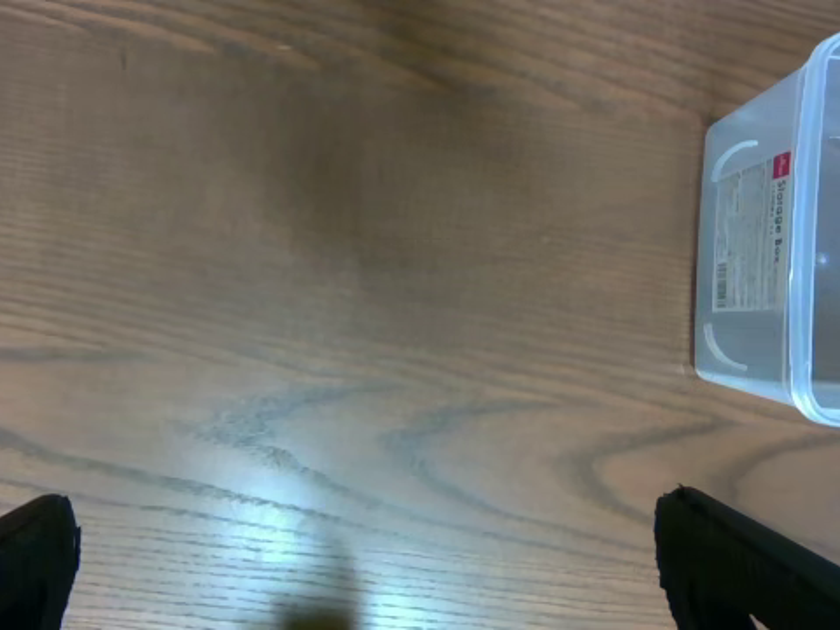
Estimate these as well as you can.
Sideways move to line up with the container near (779, 270), please. In inches, please. Positive means right. 7.4
Tell me how much farther the gripper must advance to line up with the container near (779, 270). In inches, please. 7.1
